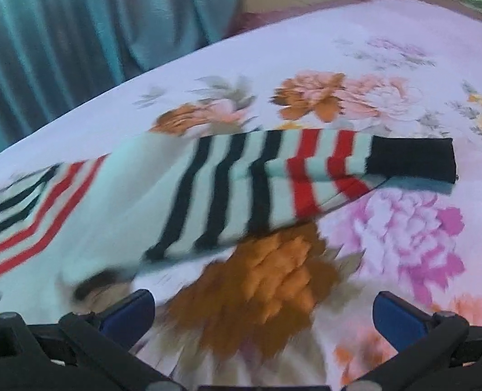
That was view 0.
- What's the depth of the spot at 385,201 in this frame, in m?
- 0.233 m
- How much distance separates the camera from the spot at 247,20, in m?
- 1.462 m
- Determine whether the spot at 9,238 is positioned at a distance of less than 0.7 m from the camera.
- yep
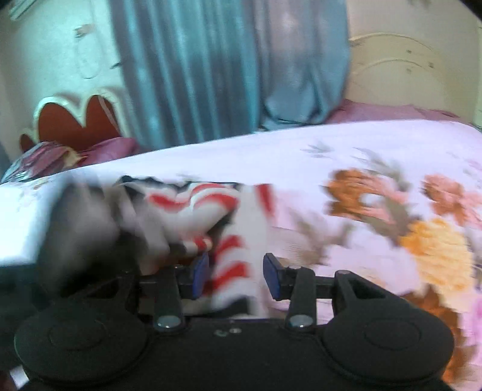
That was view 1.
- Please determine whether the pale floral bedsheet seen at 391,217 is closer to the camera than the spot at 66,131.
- yep
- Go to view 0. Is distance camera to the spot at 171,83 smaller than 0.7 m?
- yep
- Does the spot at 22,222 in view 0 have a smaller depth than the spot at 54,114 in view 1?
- yep
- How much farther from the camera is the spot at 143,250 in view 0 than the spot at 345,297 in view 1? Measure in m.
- 0.175 m
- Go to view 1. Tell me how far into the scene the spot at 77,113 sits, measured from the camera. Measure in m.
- 1.289 m
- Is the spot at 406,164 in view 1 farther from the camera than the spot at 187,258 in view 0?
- yep
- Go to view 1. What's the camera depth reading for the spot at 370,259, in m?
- 0.188 m
